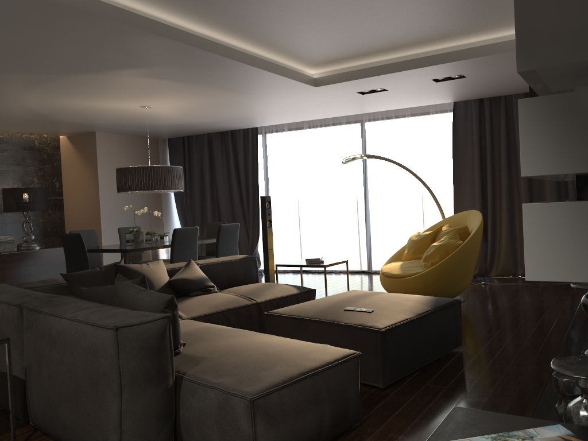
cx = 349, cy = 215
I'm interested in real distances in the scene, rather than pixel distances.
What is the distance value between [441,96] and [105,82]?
402 centimetres

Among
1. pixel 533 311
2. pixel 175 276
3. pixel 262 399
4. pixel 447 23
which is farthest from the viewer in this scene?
pixel 533 311

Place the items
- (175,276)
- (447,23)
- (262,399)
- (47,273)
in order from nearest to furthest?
(262,399)
(175,276)
(447,23)
(47,273)

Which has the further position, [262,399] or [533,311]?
[533,311]

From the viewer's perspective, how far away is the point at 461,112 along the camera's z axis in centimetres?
719

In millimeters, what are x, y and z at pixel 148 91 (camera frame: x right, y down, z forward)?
(-2233, -1383, 5611)

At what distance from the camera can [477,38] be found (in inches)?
193

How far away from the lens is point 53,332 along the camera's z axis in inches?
96.3

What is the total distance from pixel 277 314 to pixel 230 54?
2440mm

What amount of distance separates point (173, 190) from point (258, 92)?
5.36ft

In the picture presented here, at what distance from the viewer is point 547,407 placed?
7.98 ft

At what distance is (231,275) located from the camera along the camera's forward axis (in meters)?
4.80

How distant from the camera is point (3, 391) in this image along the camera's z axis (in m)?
2.87

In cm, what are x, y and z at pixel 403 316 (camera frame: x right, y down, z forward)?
(35, 65, 329)

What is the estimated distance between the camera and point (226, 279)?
4750 mm

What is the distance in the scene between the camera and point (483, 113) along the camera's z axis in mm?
7116

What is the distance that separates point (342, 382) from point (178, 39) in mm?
3059

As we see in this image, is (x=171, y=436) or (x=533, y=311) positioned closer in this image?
(x=171, y=436)

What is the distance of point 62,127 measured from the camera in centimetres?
759

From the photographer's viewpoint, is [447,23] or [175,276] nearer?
[175,276]

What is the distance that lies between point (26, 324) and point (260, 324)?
1.73m

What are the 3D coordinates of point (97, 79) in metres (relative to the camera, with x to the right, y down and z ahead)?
(-2.52, -1.36, 5.04)

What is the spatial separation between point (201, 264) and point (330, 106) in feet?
10.7
